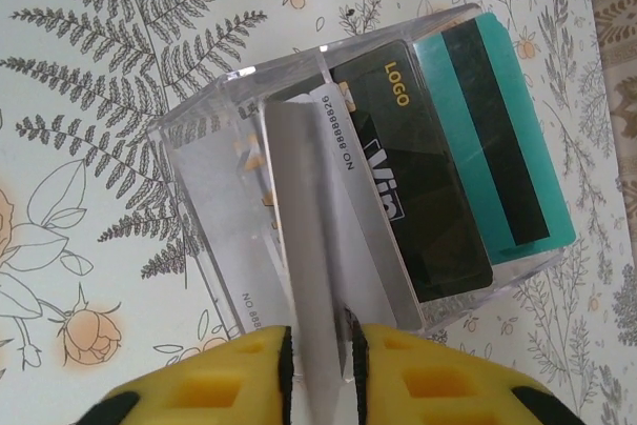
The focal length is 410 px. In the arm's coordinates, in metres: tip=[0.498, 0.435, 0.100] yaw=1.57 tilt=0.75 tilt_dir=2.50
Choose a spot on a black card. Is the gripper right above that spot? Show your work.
Black card: pixel (420, 178)
Spot straight below the gripper: (239, 310)
Error right in the image ≈ 0.050 m
Error up in the image ≈ 0.044 m
Image right, in the arm's axes = (cos(yaw), sin(yaw)) = (cos(1.57), sin(1.57)) = (0.001, 1.000)
Image up, in the arm's axes = (-sin(yaw), cos(yaw)) = (-1.000, 0.001)
Move = error right × image right + error up × image up = 0.050 × (0.001, 1.000) + 0.044 × (-1.000, 0.001) = (-0.044, 0.050) m
Goal = tip + move = (0.498, 0.435) + (-0.044, 0.050) = (0.454, 0.485) m
Distance to move = √((-0.044)² + 0.050²) = 0.067 m
Lined up (within 0.02 m)? 0.067 ≥ 0.02, so no
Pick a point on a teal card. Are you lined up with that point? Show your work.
Teal card: pixel (536, 146)
Spot straight below the gripper: (239, 310)
Error right in the image ≈ 0.091 m
Error up in the image ≈ 0.056 m
Image right, in the arm's axes = (cos(yaw), sin(yaw)) = (cos(1.57), sin(1.57)) = (0.001, 1.000)
Image up, in the arm's axes = (-sin(yaw), cos(yaw)) = (-1.000, 0.001)
Move = error right × image right + error up × image up = 0.091 × (0.001, 1.000) + 0.056 × (-1.000, 0.001) = (-0.056, 0.091) m
Goal = tip + move = (0.498, 0.435) + (-0.056, 0.091) = (0.442, 0.526) m
Distance to move = √((-0.056)² + 0.091²) = 0.107 m
Lined up (within 0.02 m)? 0.107 ≥ 0.02, so no
